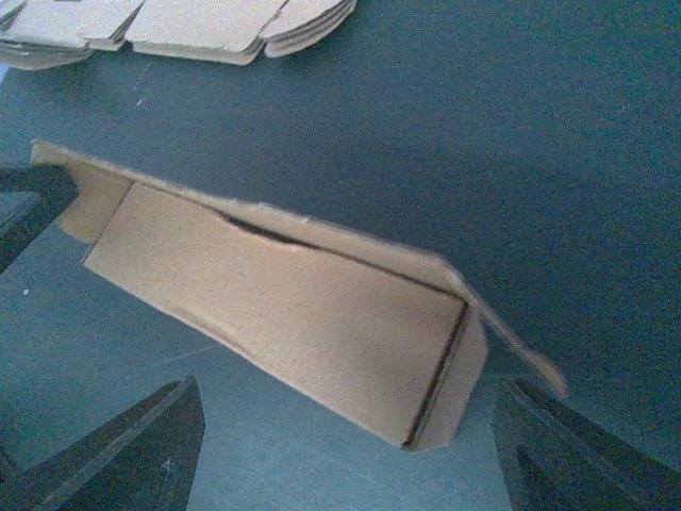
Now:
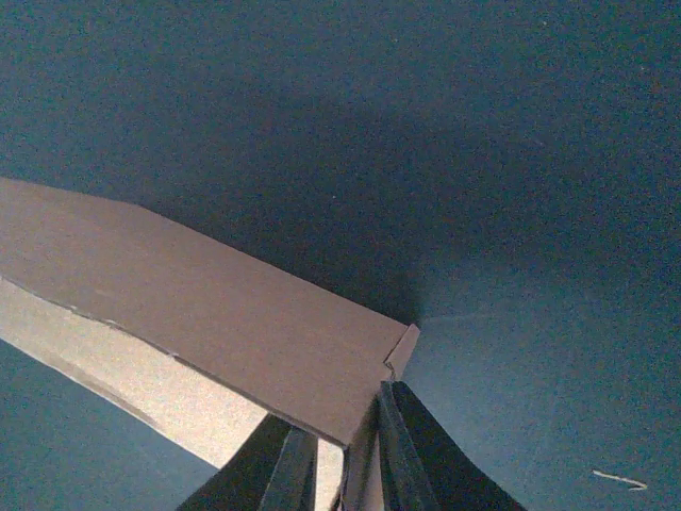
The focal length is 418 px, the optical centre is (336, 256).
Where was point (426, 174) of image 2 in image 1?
[504, 235]
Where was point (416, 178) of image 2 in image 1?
[495, 238]
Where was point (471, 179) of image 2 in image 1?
[550, 241]
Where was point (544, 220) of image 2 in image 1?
[627, 284]
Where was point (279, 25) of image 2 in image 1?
[381, 113]
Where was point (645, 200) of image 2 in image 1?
out of view
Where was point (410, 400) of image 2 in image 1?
on the gripper
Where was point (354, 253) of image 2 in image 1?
hidden
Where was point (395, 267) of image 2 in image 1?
hidden
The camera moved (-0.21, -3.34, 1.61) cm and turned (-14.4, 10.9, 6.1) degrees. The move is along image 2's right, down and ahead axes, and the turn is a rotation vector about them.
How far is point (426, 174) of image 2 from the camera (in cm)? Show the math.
Same point in image 1: (504, 235)
Lens distortion: small
Corrected for the turn = (504, 235) rotated by (14.4, -10.9, -6.1) degrees = (414, 116)
Disparity in y = 116 - 174 = -58 px
Pixels from centre = 116 - 256 = -140 px
Depth = (focal length × move down - pixels from centre × move ahead) / disparity = (418 × (-3.34) - (-140) × 1.61) / (-58) = (-1396.12 - (-225.4)) / (-58) = -1170.72 / (-58) = 20.2 cm
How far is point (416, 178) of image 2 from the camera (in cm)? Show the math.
Same point in image 1: (495, 238)
Lens distortion: small
Corrected for the turn = (495, 238) rotated by (14.4, -10.9, -6.1) degrees = (406, 120)
Disparity in y = 120 - 178 = -58 px
Pixels from centre = 120 - 256 = -136 px
Depth = (focal length × move down - pixels from centre × move ahead) / disparity = (418 × (-3.34) - (-136) × 1.61) / (-58) = (-1396.12 - (-218.96)) / (-58) = -1177.16 / (-58) = 20.3 cm
